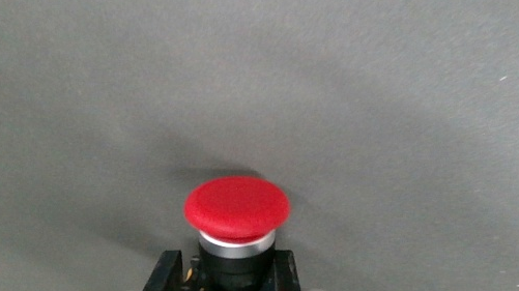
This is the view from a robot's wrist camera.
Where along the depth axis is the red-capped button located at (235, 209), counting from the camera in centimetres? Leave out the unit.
14.4
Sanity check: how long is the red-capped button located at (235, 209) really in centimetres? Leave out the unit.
3.8
